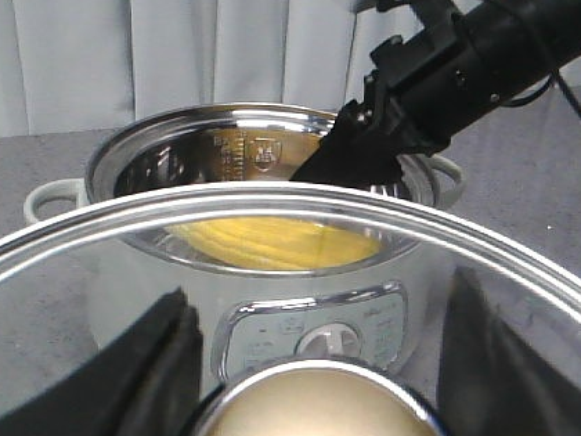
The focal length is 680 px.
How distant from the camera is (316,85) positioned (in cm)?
89.5

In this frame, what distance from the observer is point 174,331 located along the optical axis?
0.109 meters

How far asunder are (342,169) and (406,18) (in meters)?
0.557

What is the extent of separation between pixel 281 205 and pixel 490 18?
0.718 ft

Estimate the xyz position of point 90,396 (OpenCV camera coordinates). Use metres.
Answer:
(-0.024, 0.022, 0.086)

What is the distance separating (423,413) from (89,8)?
0.718 metres

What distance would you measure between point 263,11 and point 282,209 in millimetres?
664

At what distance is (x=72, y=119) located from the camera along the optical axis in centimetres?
79.2

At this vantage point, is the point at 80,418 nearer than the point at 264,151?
Yes

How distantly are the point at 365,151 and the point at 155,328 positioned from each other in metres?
0.299

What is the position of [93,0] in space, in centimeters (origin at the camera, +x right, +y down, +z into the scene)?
(-20.7, -23.0, 72.9)

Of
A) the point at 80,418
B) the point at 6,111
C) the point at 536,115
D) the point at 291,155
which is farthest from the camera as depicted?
the point at 536,115

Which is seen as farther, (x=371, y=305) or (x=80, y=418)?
(x=371, y=305)

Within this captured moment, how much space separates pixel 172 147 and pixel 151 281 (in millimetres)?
165

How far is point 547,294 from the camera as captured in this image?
181 millimetres

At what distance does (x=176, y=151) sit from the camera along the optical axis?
1.731 feet

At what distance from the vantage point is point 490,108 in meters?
0.384

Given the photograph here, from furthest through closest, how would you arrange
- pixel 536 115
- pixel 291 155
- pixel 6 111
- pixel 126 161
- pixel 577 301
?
1. pixel 536 115
2. pixel 6 111
3. pixel 291 155
4. pixel 126 161
5. pixel 577 301

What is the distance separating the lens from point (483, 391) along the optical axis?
104 millimetres

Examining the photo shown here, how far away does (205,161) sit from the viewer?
54.8 cm

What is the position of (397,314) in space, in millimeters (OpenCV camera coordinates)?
(66, 59, 415)

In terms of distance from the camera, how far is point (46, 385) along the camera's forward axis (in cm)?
47.8

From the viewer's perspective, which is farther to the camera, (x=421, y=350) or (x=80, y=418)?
(x=421, y=350)
